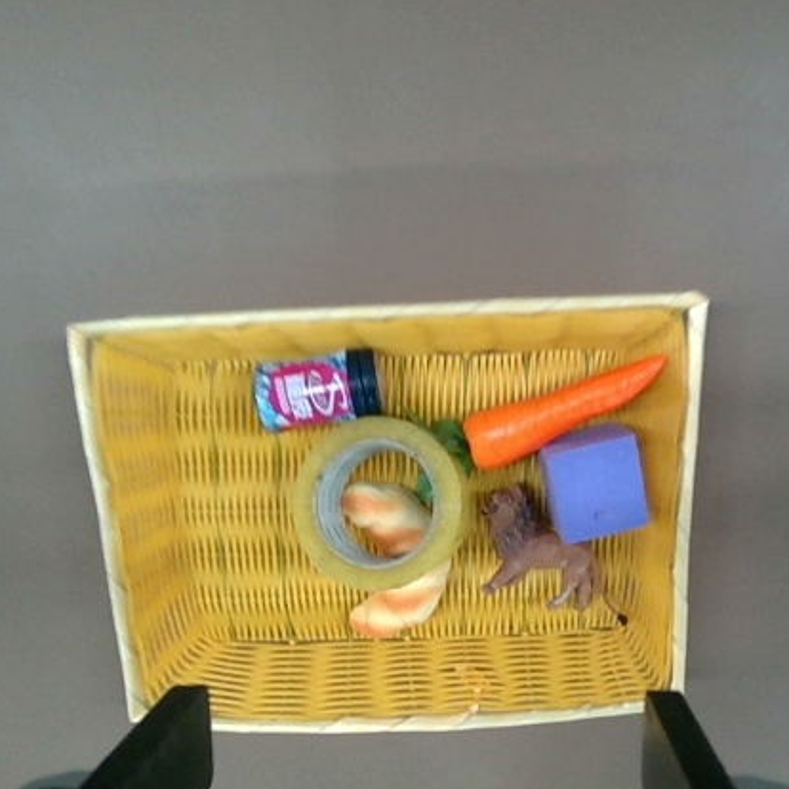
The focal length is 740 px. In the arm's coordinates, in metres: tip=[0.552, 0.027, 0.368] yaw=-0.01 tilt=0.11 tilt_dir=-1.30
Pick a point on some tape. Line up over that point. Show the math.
Tape: pixel (313, 507)
Where the gripper would land: (445, 408)
Gap right in the image ~ -0.086 m
Gap up in the image ~ -0.054 m
Image right, in the arm's axes = (cos(yaw), sin(yaw)) = (cos(-0.01), sin(-0.01)) = (1.000, -0.010)
Image up, in the arm's axes = (-sin(yaw), cos(yaw)) = (0.010, 1.000)
Move = gap right * image right + gap up * image up = -0.086 * (1.000, -0.010) + (-0.054) * (0.010, 1.000) = (-0.087, -0.053) m
New position = tip + move = (0.552, 0.027) + (-0.087, -0.053) = (0.465, -0.026) m
Length of the move = sqrt((-0.087)**2 + (-0.053)**2) = 0.102 m
Already lined up (within 0.02 m)? 0.102 >= 0.02, so no
